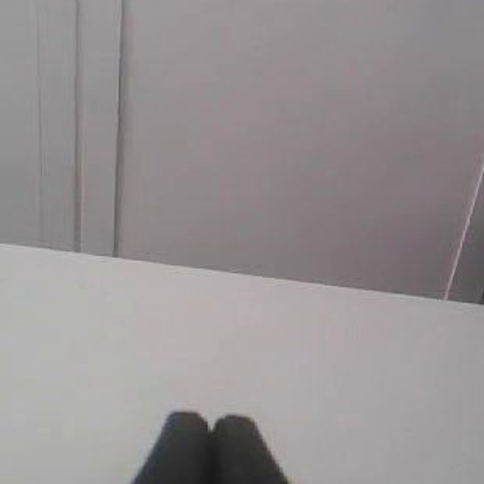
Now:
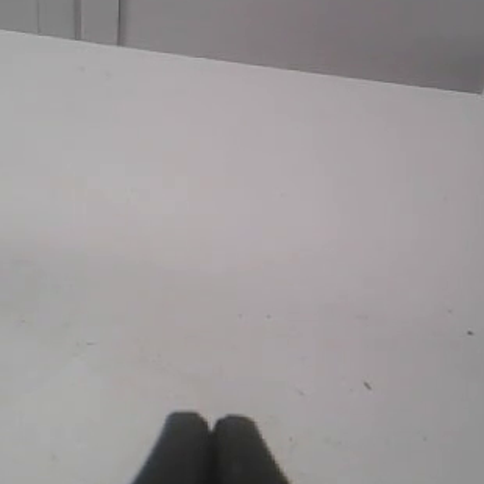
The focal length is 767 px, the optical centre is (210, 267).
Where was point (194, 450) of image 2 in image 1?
on the gripper
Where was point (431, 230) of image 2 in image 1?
[397, 466]
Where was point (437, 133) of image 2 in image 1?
[404, 348]
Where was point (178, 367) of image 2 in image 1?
out of view
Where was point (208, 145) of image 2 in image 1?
[194, 372]
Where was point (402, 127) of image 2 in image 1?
[371, 342]
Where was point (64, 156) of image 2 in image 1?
[63, 393]
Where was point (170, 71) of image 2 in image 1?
[160, 283]
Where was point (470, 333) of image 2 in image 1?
out of view
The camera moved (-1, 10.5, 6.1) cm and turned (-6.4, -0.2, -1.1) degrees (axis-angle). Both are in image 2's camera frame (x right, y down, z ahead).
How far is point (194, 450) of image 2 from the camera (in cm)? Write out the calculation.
In image 1: it moves with the camera, so can't triangulate
Depth by eye ≈ 10.4 cm
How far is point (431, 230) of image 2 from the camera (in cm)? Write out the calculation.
In image 1: (397, 466)
Lens distortion: small
With the camera's turn undone = (397, 466) rotated by (6.4, 0.2, 1.1) degrees = (393, 380)
Parallax in y = 380 − 230 = 150 px
Pixels from centre = 380 − 267 = 113 px
Depth = (focal length × move down − pixels from centre × move ahead) / parallax = (767 × 10.5 − 113 × 6.1) / 150 = (8053.5 − 689.3) / 150 = 7364.2 / 150 = 49.1 cm
